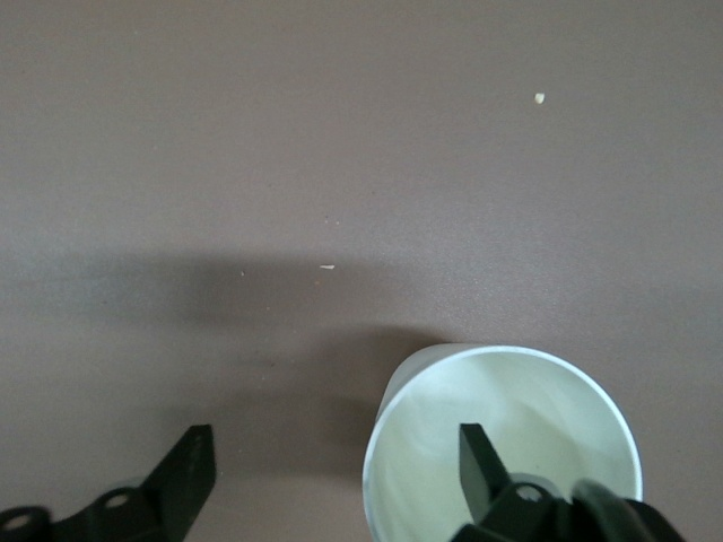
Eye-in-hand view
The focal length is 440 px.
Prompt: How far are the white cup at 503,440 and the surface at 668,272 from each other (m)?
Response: It's about 0.108 meters.

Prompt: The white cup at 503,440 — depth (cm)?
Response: It's roughly 19.4 centimeters from the lens.

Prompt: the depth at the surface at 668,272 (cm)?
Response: It's 19.9 centimeters away.

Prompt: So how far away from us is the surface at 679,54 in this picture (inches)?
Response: 8.0 inches.

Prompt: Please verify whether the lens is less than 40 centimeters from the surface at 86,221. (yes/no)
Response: Yes.

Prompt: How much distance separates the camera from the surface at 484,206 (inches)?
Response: Close to 7.9 inches.

